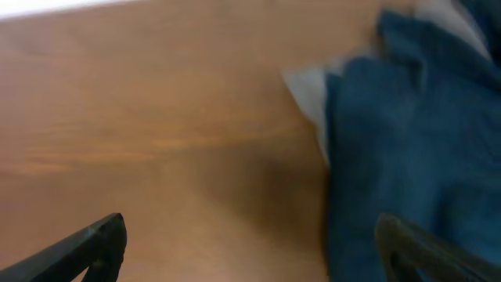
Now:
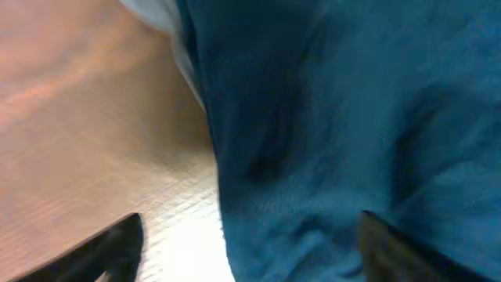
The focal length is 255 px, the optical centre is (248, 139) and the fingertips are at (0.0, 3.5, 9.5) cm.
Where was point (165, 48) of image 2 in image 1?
[310, 136]
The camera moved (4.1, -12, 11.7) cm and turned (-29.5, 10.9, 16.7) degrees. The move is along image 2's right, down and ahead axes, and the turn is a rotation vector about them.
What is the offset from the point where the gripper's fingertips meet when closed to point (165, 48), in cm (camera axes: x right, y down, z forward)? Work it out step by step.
Match in image 1: (310, 136)
Lens distortion: small
With the camera's turn undone = (310, 136) rotated by (29.5, -10.9, -16.7) degrees = (241, -20)
Shift in x = 241 - 165 = 76 px
Pixels from centre = 241 - 248 = -7 px
Depth = (focal length * move right - pixels from centre * move ahead) / shift = (255 * 4.1 - (-7) * 11.7) / 76 = (1045.5 - (-81.9)) / 76 = 1127.4 / 76 = 14.8 cm
Right of the camera = (x - centre x) * depth / focal length = (165 - 248) * 14.8 / 255 = -4.8 cm
Down from the camera = (y - centre y) * depth / focal length = (48 - 139) * 14.8 / 255 = -5.3 cm
Offset = (right, down, depth) - fingertips = (-4.8, -5.3, 14.8) - (0.0, 3.5, 9.5) = (-4.8, -8.8, 5.3) cm
Is that point where the fingertips would close? no
